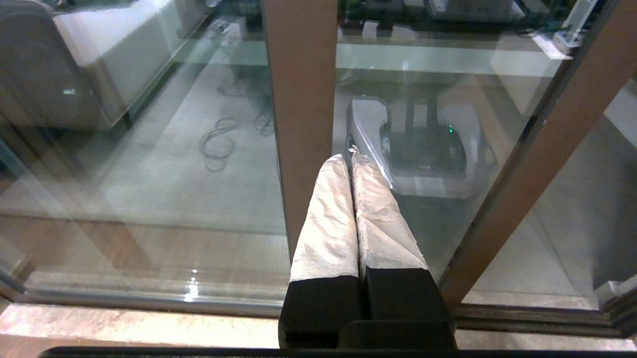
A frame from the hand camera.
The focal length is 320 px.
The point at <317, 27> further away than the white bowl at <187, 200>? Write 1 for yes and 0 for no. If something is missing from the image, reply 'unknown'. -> unknown
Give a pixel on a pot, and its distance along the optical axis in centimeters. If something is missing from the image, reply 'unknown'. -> unknown
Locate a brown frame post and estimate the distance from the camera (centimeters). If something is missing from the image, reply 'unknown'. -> <301, 99>, 44.2 centimeters
